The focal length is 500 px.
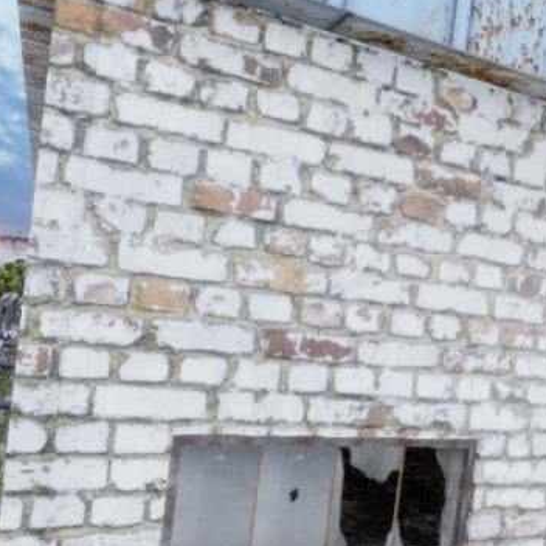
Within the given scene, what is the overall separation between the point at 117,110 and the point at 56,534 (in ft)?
9.42

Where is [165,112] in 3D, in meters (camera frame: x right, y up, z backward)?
(-0.76, 1.10, -3.42)

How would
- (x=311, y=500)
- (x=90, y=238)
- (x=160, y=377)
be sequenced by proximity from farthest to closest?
1. (x=311, y=500)
2. (x=160, y=377)
3. (x=90, y=238)

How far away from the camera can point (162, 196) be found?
3.40 meters

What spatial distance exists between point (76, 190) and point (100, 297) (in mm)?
719

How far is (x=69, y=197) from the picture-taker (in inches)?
123

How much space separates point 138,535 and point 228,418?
1042mm

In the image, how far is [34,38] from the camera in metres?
4.31

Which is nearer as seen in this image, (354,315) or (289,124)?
(289,124)

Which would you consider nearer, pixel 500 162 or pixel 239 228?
pixel 239 228

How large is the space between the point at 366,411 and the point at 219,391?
51.8 inches

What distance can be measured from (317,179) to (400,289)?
1.17 m

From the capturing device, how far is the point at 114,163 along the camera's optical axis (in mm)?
3261

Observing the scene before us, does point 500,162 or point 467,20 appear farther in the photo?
point 500,162

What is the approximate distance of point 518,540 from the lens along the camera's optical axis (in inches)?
194

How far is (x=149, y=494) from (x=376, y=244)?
260 cm

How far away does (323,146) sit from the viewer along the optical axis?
397 centimetres

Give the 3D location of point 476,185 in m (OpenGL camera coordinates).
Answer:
(1.73, 0.74, -4.64)

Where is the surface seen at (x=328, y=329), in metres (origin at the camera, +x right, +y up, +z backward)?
(0.41, -0.46, -3.99)

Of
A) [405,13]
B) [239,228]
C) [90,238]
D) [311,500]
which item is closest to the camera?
[90,238]

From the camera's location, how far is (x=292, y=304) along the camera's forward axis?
3.85 m

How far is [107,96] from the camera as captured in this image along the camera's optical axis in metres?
3.25

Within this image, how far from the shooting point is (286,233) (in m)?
3.83
